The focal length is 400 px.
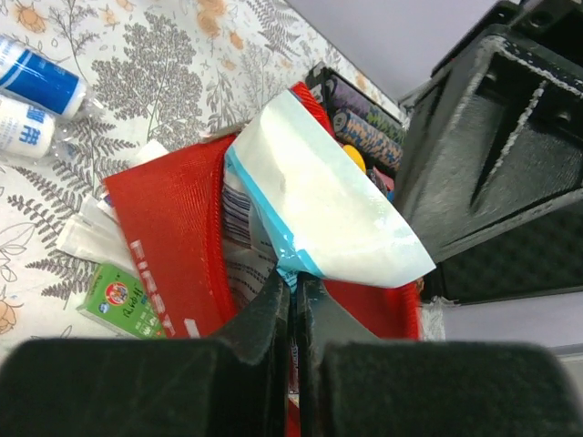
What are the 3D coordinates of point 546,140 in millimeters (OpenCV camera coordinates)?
(92, -28, 140)

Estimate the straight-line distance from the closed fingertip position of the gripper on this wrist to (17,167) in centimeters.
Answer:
21.8

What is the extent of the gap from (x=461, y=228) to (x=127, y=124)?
0.29 m

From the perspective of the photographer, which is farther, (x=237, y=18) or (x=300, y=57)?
(x=300, y=57)

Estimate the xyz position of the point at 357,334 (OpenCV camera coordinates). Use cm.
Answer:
(1.4, 2.4, 8.0)

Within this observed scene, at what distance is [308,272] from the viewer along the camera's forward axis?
0.12 meters

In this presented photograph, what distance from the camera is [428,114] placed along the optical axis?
0.500 feet

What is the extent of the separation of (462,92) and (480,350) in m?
0.12

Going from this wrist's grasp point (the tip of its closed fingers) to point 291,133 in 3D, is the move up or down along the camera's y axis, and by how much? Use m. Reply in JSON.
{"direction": "up", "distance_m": 0.046}

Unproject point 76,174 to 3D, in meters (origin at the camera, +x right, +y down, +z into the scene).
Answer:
(-0.155, -0.032, 0.285)

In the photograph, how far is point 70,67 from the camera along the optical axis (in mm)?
308

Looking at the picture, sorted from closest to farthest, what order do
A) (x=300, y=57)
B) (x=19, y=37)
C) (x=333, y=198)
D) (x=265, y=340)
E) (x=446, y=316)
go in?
(x=265, y=340) < (x=333, y=198) < (x=19, y=37) < (x=300, y=57) < (x=446, y=316)

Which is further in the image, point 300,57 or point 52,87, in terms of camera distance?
point 300,57

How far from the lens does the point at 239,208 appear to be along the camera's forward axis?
0.460 feet

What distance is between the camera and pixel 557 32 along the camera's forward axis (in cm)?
12.6

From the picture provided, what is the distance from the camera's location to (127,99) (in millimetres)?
335

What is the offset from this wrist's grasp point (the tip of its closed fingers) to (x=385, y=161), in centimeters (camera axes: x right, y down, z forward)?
(13.5, -10.2, 41.7)

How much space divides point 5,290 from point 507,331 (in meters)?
0.57

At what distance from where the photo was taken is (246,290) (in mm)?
155

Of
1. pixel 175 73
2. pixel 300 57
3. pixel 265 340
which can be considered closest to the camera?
pixel 265 340

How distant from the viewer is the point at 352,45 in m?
0.74

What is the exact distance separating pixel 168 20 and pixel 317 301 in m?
0.39

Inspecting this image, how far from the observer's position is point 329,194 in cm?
11.6

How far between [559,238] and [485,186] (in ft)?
1.50

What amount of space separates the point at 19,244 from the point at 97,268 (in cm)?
4.7

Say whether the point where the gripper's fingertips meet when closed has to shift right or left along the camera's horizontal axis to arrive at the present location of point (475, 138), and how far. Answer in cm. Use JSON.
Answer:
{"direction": "right", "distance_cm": 6.3}

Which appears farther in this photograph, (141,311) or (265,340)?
(141,311)
